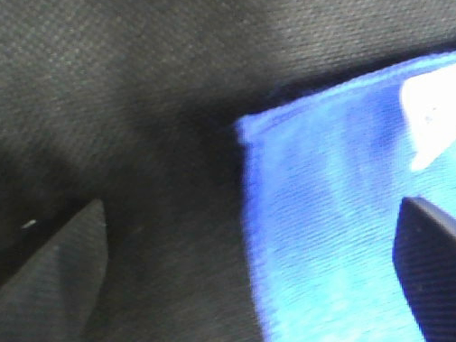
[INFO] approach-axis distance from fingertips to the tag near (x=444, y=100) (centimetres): 2.4
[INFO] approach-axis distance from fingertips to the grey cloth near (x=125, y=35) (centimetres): 1.2
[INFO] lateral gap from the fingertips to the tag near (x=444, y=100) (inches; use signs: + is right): +2.3
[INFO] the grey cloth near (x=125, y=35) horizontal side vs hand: left
